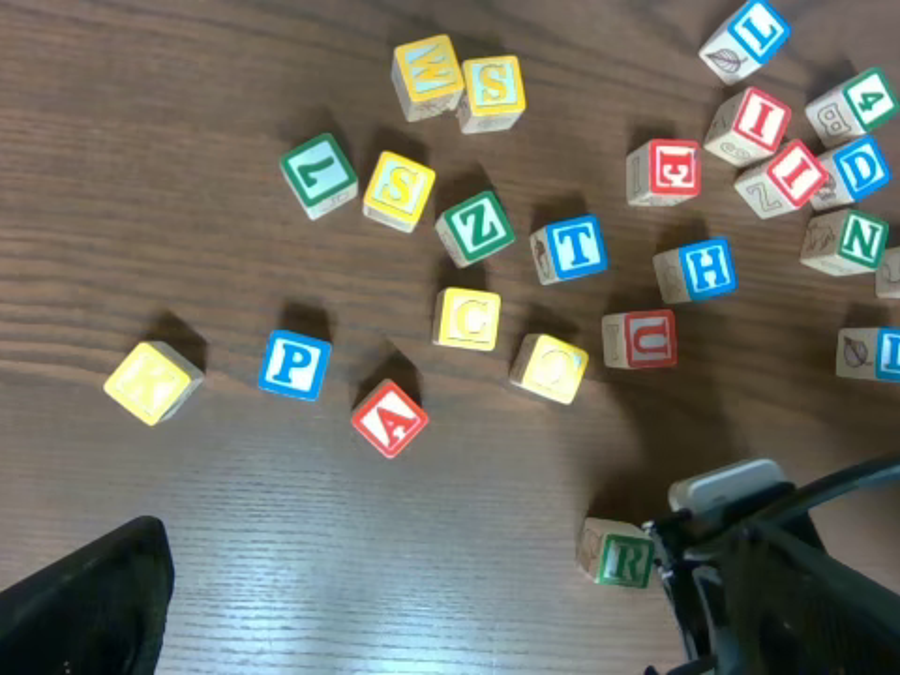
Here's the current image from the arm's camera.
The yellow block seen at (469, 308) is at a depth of 31.9 centimetres.
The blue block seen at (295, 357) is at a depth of 30.7 centimetres.
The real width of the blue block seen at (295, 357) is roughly 3.1 centimetres.
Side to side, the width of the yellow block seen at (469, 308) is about 3.2 centimetres.
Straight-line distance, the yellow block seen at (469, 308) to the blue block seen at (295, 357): 9.3 centimetres.
